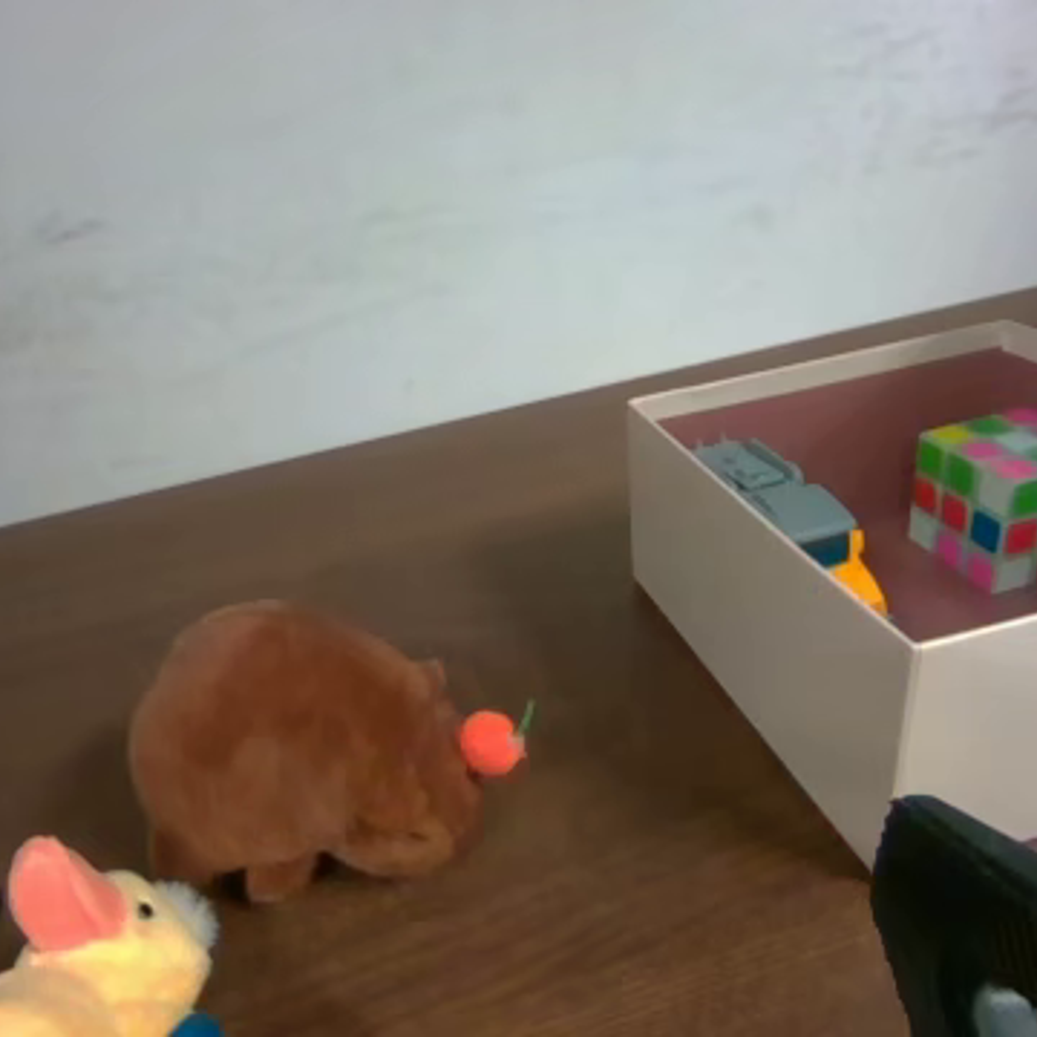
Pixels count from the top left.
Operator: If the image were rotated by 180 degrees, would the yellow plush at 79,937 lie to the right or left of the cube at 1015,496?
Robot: right
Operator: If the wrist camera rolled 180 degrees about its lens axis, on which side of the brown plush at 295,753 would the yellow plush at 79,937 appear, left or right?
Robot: right
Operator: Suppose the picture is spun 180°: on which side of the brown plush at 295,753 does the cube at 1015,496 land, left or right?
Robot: left
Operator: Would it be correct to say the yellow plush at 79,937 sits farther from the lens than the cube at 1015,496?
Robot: no
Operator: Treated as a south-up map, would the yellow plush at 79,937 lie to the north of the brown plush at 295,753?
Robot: yes
